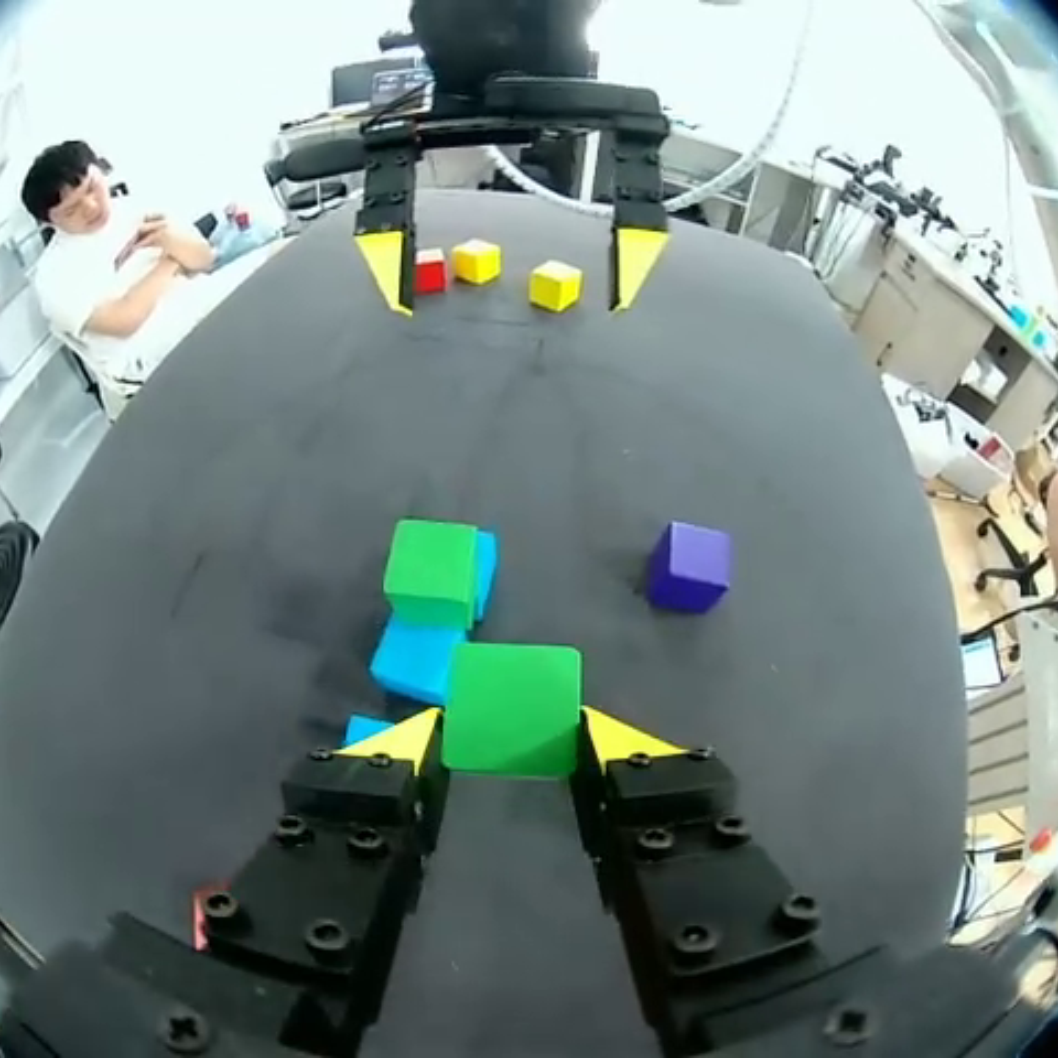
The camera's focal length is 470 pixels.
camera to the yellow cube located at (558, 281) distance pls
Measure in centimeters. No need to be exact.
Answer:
approximately 33 centimeters
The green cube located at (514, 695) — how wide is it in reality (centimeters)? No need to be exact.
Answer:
approximately 3 centimeters
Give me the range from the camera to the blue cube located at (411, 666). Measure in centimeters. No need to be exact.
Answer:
approximately 17 centimeters
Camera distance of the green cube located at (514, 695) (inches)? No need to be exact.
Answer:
approximately 4 inches
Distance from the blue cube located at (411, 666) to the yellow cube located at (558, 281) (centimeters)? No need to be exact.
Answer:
approximately 31 centimeters
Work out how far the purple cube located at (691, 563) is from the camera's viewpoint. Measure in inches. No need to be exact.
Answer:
approximately 8 inches
